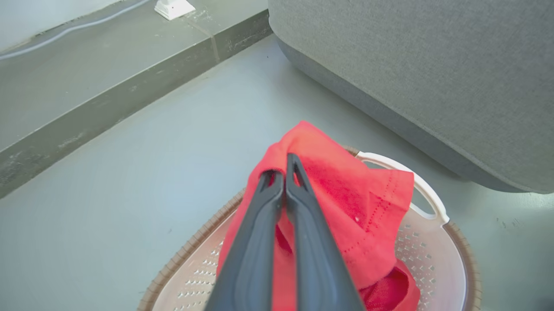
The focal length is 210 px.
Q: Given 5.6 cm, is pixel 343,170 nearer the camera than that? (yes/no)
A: no
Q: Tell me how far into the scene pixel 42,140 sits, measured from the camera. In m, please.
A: I'd estimate 0.329 m.
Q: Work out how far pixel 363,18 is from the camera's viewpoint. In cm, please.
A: Approximately 27.4 cm.
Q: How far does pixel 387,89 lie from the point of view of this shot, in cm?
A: Roughly 31.5 cm from the viewpoint.
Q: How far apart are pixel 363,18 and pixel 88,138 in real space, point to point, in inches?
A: Roughly 19.9 in.
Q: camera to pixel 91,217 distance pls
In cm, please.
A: Its depth is about 32.6 cm.
